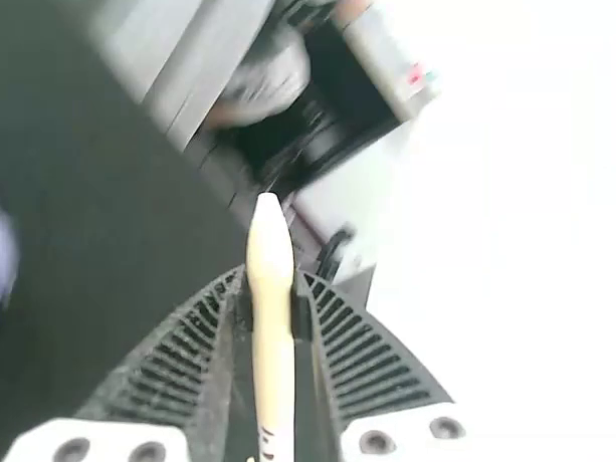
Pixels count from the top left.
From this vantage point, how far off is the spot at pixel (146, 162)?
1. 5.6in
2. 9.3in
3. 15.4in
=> 3.
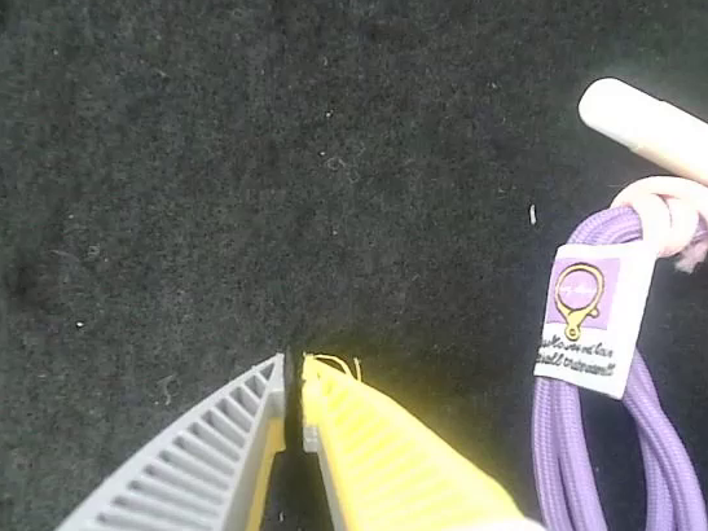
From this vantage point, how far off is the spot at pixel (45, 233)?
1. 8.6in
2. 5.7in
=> 2.
